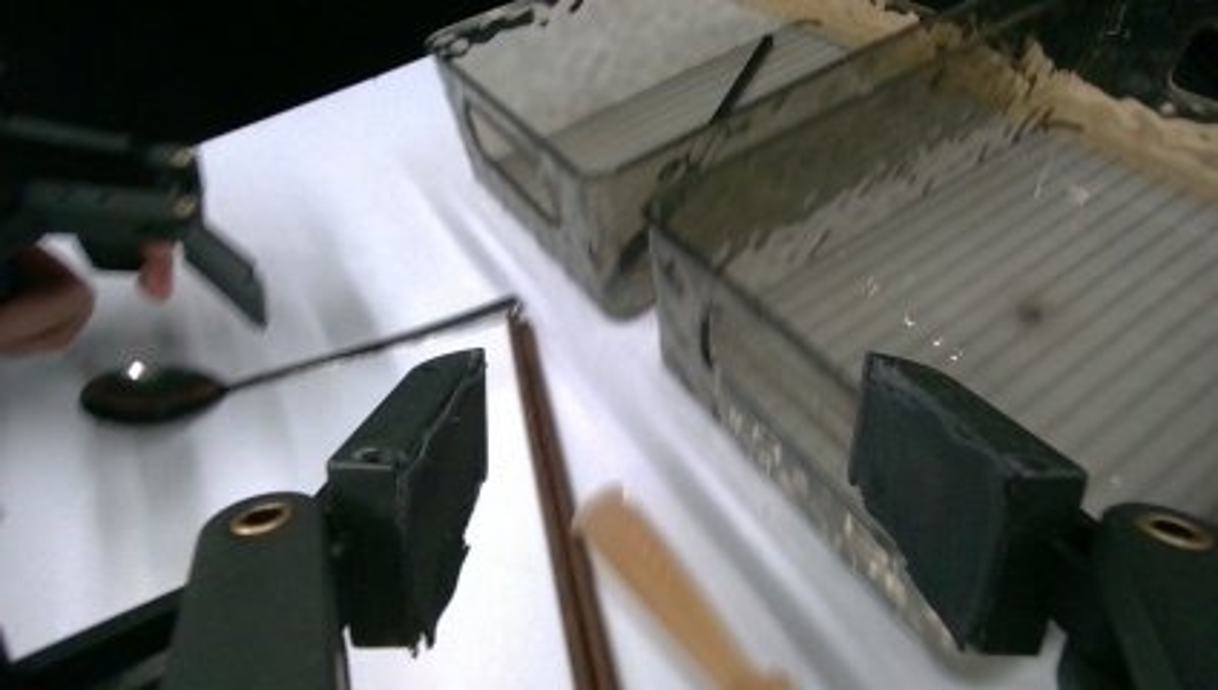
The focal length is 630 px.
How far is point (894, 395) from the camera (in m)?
0.087
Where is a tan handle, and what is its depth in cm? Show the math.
Location: (616, 527)
Opposite edges: (659, 618), (694, 588)
Apparent size = √((694 - 659)² + (618 - 588)²) = 46 px
True size ≈ 1.4 cm
Depth = focal length × true size / apparent size = 630 × 1.4 / 46 = 19.2 cm
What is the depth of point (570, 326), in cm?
27.2
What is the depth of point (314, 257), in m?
0.326
